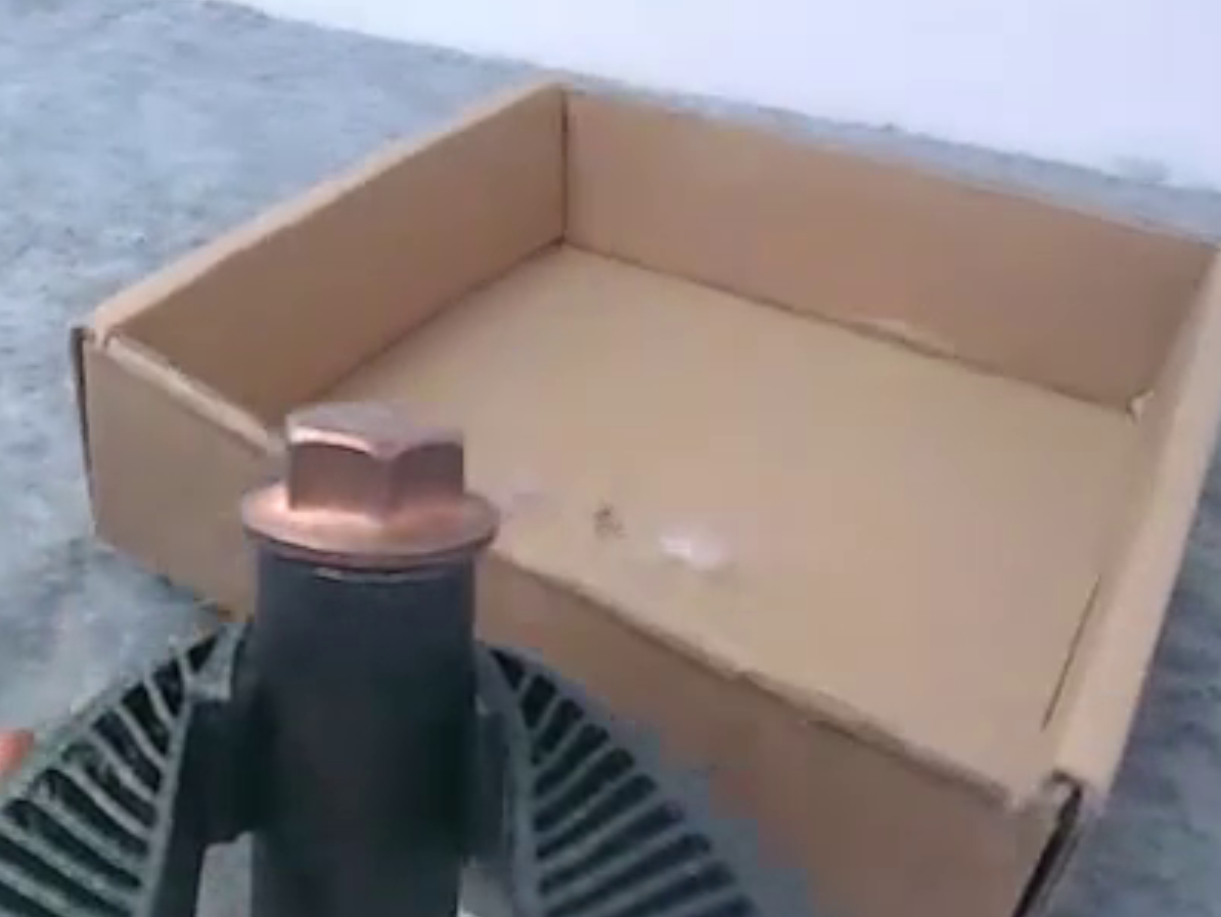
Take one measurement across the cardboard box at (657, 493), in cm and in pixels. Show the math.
Actual size ≈ 16.4 cm
Opposite edges: (85, 328), (1155, 637)
Apparent size = √((1155 − 85)² + (637 − 328)²) = 1114 px
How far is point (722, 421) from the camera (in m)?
0.287
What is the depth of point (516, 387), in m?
0.296
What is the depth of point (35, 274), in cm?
34.0
